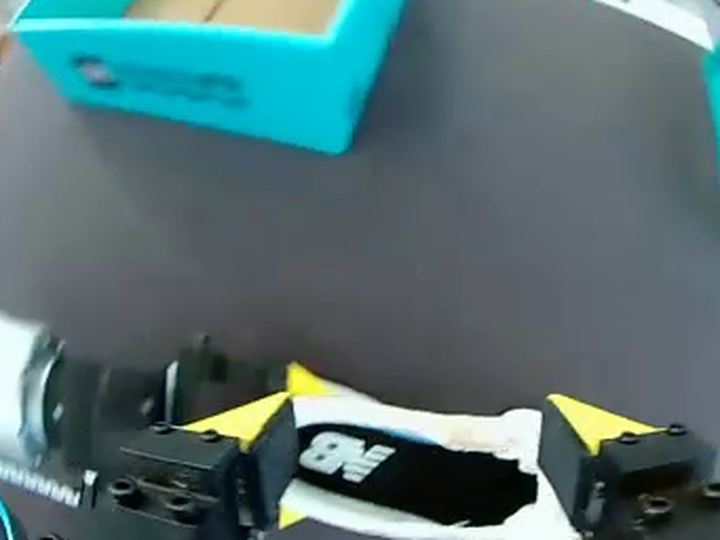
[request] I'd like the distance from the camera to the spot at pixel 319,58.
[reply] approx. 27 cm
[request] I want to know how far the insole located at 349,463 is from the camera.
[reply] approx. 29 cm
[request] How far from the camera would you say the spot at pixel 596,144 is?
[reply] approx. 39 cm
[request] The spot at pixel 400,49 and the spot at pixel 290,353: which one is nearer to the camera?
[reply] the spot at pixel 290,353
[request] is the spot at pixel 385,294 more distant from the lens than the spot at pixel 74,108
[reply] no
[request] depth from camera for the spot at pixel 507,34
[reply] approx. 43 cm
